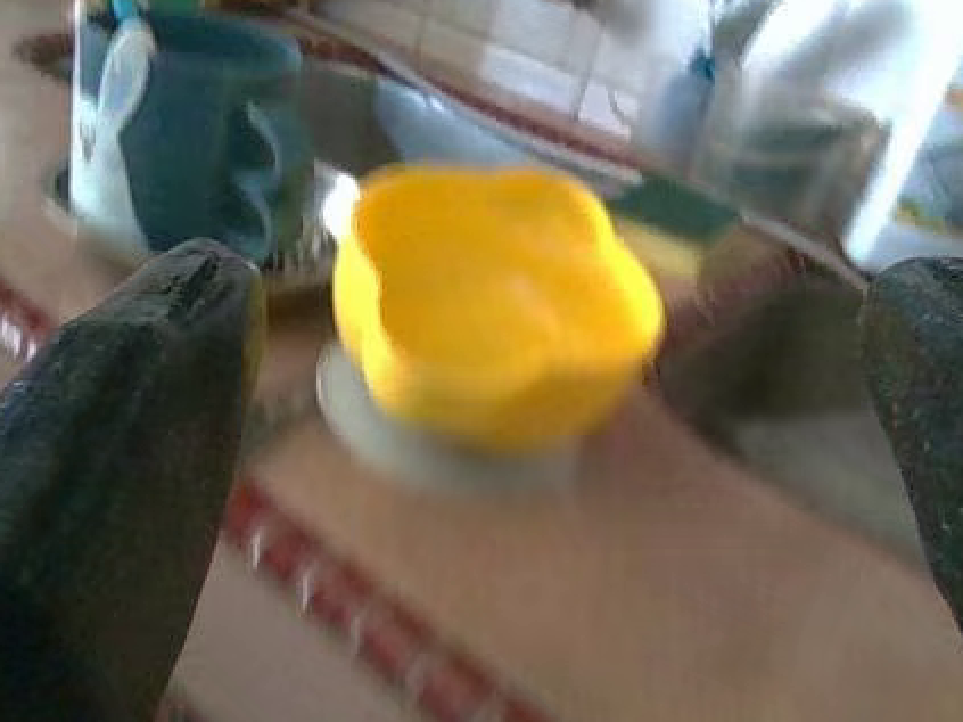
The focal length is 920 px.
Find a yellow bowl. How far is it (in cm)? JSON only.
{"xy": [499, 320], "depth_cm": 31.5}
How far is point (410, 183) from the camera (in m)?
0.313
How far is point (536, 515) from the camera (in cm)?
27.9
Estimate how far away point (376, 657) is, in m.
0.222
